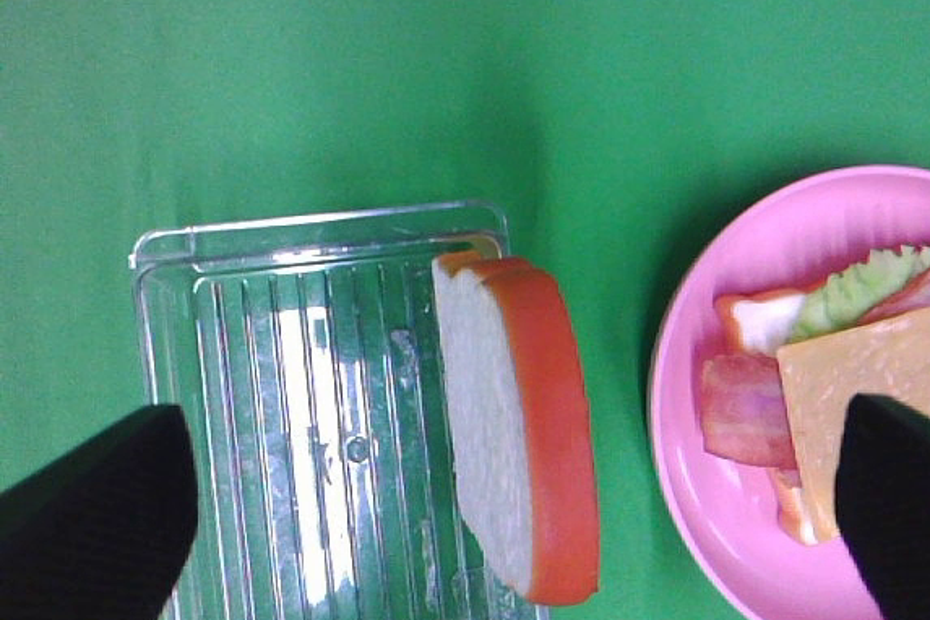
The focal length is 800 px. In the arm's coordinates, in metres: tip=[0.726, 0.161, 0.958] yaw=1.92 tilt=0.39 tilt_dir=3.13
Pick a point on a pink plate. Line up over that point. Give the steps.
Pink plate: pixel (802, 593)
Spot straight below the gripper: (433, 322)
Gap right in the picture ≈ 0.160 m
Gap up in the picture ≈ -0.117 m
Picture right, in the arm's axes = (cos(yaw), sin(yaw)) = (cos(1.92), sin(1.92)) = (-0.342, 0.940)
Picture up, in the arm's axes = (-sin(yaw), cos(yaw)) = (-0.940, -0.342)
Move = gap right × picture right + gap up × picture up = 0.160 × (-0.342, 0.940) + (-0.117) × (-0.940, -0.342) = (0.055, 0.190) m
New position = tip + move = (0.726, 0.161) + (0.055, 0.190) = (0.781, 0.351) m
Distance to move = √(0.055² + 0.190²) = 0.198 m
Lined up before the move (within 0.02 m)? 0.198 ≥ 0.02, so no
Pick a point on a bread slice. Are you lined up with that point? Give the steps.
Bread slice: pixel (516, 403)
Spot straight below the gripper: (433, 322)
Gap right in the picture ≈ 0.015 m
Gap up in the picture ≈ -0.011 m
Picture right, in the arm's axes = (cos(yaw), sin(yaw)) = (cos(1.92), sin(1.92)) = (-0.342, 0.940)
Picture up, in the arm's axes = (-sin(yaw), cos(yaw)) = (-0.940, -0.342)
Move = gap right × picture right + gap up × picture up = 0.015 × (-0.342, 0.940) + (-0.011) × (-0.940, -0.342) = (0.005, 0.018) m
New position = tip + move = (0.726, 0.161) + (0.005, 0.018) = (0.731, 0.179) m
Distance to move = √(0.005² + 0.018²) = 0.019 m
Lined up (within 0.02 m)? 0.019 < 0.02, so yes
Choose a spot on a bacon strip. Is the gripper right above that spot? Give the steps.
Bacon strip: pixel (744, 422)
Spot straight below the gripper: (433, 322)
Gap right in the picture ≈ 0.128 m
Gap up in the picture ≈ -0.041 m
Picture right, in the arm's axes = (cos(yaw), sin(yaw)) = (cos(1.92), sin(1.92)) = (-0.342, 0.940)
Picture up, in the arm's axes = (-sin(yaw), cos(yaw)) = (-0.940, -0.342)
Move = gap right × picture right + gap up × picture up = 0.128 × (-0.342, 0.940) + (-0.041) × (-0.940, -0.342) = (-0.005, 0.134) m
New position = tip + move = (0.726, 0.161) + (-0.005, 0.134) = (0.721, 0.295) m
Distance to move = √((-0.005)² + 0.134²) = 0.134 m
Lined up (within 0.02 m)? 0.134 ≥ 0.02, so no
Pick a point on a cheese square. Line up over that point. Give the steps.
Cheese square: pixel (917, 357)
Spot straight below the gripper: (433, 322)
Gap right in the picture ≈ 0.200 m
Gap up in the picture ≈ -0.013 m
Picture right, in the arm's axes = (cos(yaw), sin(yaw)) = (cos(1.92), sin(1.92)) = (-0.342, 0.940)
Picture up, in the arm's axes = (-sin(yaw), cos(yaw)) = (-0.940, -0.342)
Move = gap right × picture right + gap up × picture up = 0.200 × (-0.342, 0.940) + (-0.013) × (-0.940, -0.342) = (-0.056, 0.192) m
New position = tip + move = (0.726, 0.161) + (-0.056, 0.192) = (0.670, 0.353) m
Distance to move = √((-0.056)² + 0.192²) = 0.200 m
Lined up before the move (within 0.02 m)? 0.200 ≥ 0.02, so no
